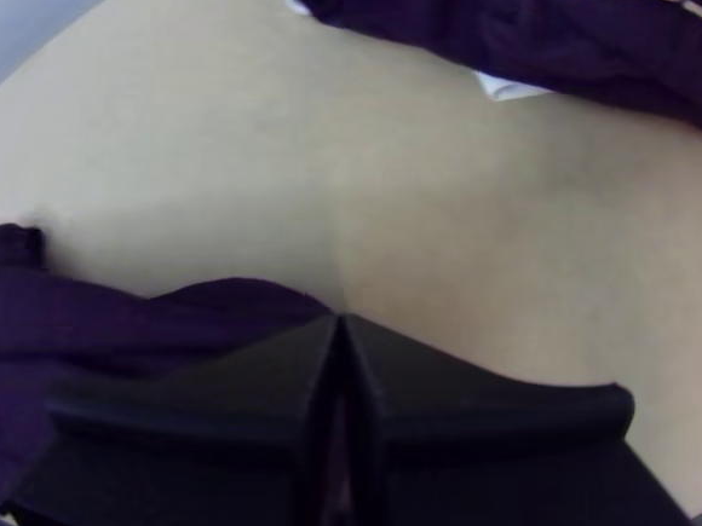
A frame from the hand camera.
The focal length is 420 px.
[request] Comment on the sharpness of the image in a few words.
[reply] Soft and somewhat blurry.
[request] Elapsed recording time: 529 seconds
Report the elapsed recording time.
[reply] 529 seconds
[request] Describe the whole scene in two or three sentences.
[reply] A pale beige surface fills most of the view, with dark purple fabric at the left and along the top right. A bit of white material peeks out from under the fabric at the top. The dark jaws of a gripper reach in from the bottom edge.
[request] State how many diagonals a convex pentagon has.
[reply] A convex pentagon has five diagonals.
[request] Figure out whether the surface at (638, 219) or the surface at (30, 167) is nearer the camera.
[reply] The surface at (638, 219) is closer.
[request] Guess how far the surface at (539, 86) is from the lens.
[reply] 18.8 centimeters from the camera.
[request] what depth is the cloth at pixel (65, 322) at
[reply] Maybe 20.1 centimeters.
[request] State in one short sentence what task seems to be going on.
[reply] The gripper appears to be handling dark purple fabric on a pale surface.
